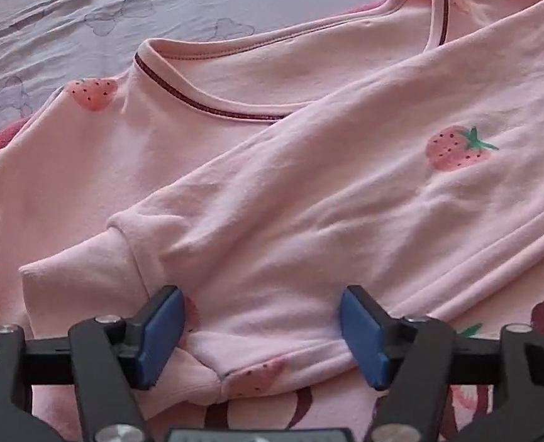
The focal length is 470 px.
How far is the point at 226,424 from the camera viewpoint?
0.135 meters

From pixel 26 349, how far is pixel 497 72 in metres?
0.244

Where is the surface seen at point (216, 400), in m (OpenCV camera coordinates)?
(-0.017, 0.056, 0.139)

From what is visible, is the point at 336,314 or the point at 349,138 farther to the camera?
the point at 349,138

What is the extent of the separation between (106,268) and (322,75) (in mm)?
151

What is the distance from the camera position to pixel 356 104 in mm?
205

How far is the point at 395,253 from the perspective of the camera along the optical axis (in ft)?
0.542

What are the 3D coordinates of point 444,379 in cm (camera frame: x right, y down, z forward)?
(3.2, 3.0, 7.9)

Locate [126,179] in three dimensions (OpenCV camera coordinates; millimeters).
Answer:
(-62, -17, 195)

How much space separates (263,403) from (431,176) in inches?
4.35

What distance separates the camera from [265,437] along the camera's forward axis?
6.3 cm

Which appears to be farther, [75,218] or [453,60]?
[453,60]

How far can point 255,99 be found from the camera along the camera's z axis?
0.739 feet

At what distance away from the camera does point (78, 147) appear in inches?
7.81

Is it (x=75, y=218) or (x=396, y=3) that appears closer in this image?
(x=75, y=218)

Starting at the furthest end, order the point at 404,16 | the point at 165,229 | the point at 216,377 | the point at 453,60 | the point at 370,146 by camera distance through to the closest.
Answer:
the point at 404,16 > the point at 453,60 > the point at 370,146 > the point at 165,229 > the point at 216,377

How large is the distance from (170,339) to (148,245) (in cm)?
4.1

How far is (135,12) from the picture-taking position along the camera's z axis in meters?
0.309

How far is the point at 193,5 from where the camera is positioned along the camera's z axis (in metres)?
0.311

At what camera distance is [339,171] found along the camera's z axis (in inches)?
7.40

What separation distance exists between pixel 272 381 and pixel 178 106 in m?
0.135

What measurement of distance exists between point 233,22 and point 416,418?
0.930 feet

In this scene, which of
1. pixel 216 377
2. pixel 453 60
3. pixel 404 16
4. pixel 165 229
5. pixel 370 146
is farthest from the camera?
pixel 404 16
